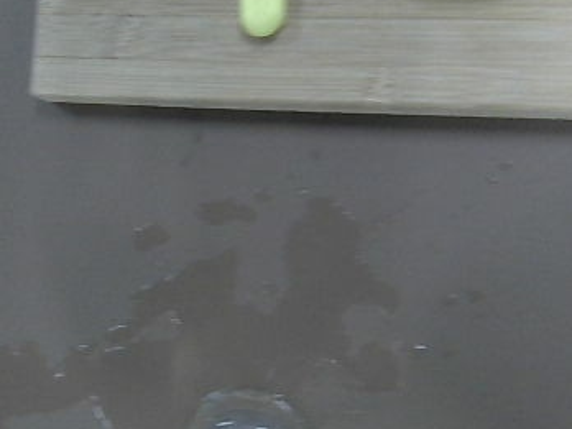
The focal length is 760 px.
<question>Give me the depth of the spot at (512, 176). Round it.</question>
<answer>roughly 37 centimetres</answer>
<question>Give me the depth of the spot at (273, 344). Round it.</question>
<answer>roughly 39 centimetres</answer>
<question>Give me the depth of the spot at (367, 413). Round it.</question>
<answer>roughly 37 centimetres</answer>
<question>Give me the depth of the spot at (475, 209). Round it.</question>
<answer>roughly 37 centimetres</answer>
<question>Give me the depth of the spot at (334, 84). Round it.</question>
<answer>roughly 38 centimetres</answer>
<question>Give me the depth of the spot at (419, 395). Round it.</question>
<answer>roughly 37 centimetres</answer>
